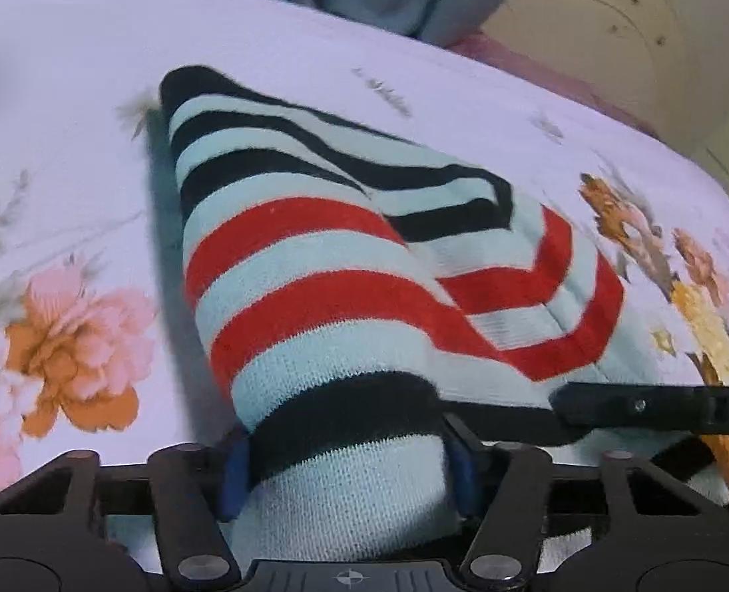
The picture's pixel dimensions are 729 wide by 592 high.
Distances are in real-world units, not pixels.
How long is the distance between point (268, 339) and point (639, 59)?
7.144ft

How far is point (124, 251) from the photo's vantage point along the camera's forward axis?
7.16 inches

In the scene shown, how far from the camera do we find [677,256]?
1.513 ft

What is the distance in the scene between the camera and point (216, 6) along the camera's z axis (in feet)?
1.148

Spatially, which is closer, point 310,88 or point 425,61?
point 310,88

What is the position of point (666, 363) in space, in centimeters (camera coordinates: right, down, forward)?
(22.7, 5.0, 32.5)

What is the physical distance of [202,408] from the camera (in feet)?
0.526

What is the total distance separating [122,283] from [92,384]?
43mm

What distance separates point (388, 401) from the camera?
0.360 ft

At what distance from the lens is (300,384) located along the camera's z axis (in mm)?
113

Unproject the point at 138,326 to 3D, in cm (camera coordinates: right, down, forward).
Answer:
(-8.1, 1.1, 16.6)

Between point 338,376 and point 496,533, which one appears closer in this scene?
point 496,533

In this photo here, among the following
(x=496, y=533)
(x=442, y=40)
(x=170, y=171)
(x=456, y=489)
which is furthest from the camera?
(x=442, y=40)

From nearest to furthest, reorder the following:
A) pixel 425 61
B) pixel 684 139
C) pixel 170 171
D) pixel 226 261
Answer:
pixel 226 261
pixel 170 171
pixel 425 61
pixel 684 139

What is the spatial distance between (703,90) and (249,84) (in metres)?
2.492

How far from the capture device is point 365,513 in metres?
0.098

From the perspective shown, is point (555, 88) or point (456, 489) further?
point (555, 88)

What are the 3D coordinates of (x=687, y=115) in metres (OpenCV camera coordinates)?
(1.610, -0.901, 1.984)

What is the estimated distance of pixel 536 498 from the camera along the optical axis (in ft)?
0.251

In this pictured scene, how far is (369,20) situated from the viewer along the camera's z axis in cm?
126.1

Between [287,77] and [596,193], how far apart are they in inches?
12.25

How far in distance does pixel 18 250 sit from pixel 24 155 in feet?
0.191

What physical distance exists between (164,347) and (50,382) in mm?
43
